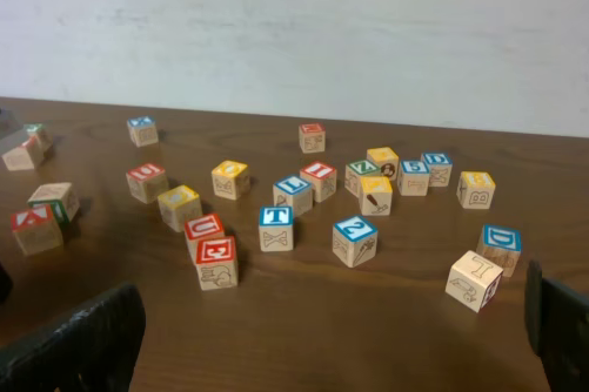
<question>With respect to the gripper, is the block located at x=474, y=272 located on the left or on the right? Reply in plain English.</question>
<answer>To reach the block located at x=474, y=272, the hand has to go right.</answer>
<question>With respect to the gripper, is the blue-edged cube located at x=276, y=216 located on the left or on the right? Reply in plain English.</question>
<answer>To reach the blue-edged cube located at x=276, y=216, the hand has to go left.</answer>
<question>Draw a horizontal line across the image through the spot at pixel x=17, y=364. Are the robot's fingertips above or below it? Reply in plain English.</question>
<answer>In the image, the robot's fingertips are above the spot at pixel x=17, y=364.</answer>
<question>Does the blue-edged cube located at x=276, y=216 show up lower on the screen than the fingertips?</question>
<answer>No.</answer>
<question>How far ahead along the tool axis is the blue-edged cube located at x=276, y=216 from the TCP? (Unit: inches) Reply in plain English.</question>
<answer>In the gripper's forward direction, the gap from the tips to the blue-edged cube located at x=276, y=216 measures 9.1 in.</answer>
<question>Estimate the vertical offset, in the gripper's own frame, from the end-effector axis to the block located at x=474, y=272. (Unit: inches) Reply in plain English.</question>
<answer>The up/down offset of the block located at x=474, y=272 from the tool axis, in the gripper's own frame, is 4.7 in down.</answer>
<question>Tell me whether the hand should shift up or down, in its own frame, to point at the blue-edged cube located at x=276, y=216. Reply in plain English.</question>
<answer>In gripper coordinates, the vertical direction toward the blue-edged cube located at x=276, y=216 is down.</answer>
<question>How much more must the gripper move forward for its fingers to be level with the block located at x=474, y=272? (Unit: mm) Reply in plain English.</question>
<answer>Ignoring sideways offset, the block located at x=474, y=272 is ahead of the fingertips along the gripper's pointing direction by 170 mm.</answer>
